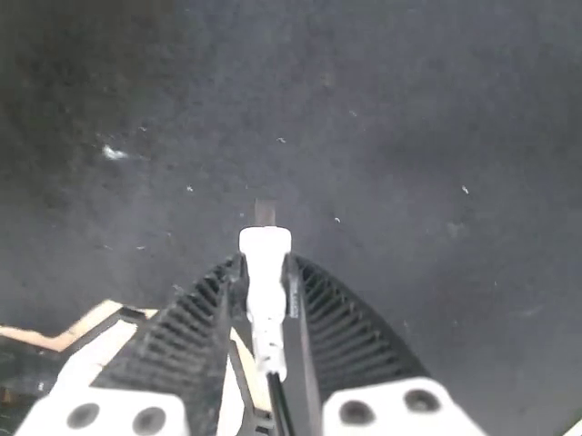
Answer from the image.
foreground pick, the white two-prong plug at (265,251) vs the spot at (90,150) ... The white two-prong plug at (265,251).
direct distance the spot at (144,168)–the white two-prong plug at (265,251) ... 89 millimeters.
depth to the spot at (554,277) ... 199 millimeters.
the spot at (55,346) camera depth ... 239 millimeters.
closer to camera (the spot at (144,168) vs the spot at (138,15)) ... The spot at (138,15).
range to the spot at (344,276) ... 207 millimeters.
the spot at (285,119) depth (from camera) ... 173 millimeters.
